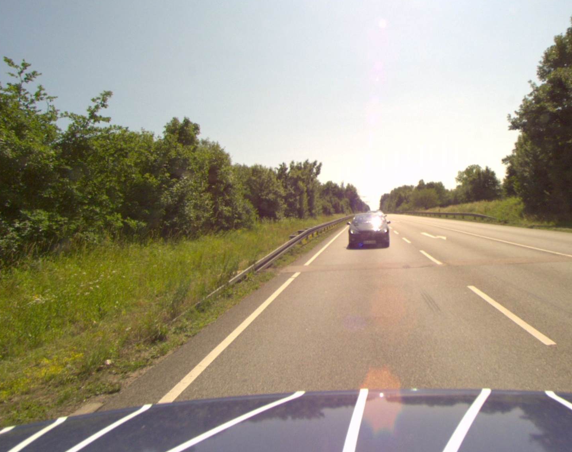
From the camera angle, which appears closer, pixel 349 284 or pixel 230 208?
pixel 349 284

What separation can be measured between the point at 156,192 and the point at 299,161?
3240 centimetres

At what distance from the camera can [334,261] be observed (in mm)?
11722

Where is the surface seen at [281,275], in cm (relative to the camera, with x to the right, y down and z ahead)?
(1, 129, 995)

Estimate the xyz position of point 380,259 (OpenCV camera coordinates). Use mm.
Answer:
(3077, 1086, 11156)

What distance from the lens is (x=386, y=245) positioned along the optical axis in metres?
14.6

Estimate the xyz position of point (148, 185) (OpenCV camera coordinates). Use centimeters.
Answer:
(-463, -148, 1424)

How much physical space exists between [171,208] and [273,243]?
7.49m

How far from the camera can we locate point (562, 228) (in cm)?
1624

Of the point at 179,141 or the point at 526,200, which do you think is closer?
the point at 179,141

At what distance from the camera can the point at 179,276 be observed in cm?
933

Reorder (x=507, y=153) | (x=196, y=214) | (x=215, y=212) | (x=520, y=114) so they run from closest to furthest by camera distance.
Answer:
(x=196, y=214) → (x=215, y=212) → (x=520, y=114) → (x=507, y=153)

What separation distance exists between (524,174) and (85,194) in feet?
99.9

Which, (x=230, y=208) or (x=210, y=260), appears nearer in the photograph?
(x=210, y=260)

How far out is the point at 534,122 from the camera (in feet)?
70.2

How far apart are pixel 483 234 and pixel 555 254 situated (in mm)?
8017

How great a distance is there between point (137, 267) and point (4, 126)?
4685mm

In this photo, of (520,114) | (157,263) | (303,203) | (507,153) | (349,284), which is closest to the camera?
(349,284)

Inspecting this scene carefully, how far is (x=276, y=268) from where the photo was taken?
10467 mm

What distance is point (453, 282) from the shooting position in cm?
718

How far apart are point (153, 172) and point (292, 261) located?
276 inches

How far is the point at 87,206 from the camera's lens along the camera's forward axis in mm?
10712

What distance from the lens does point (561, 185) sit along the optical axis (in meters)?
22.1
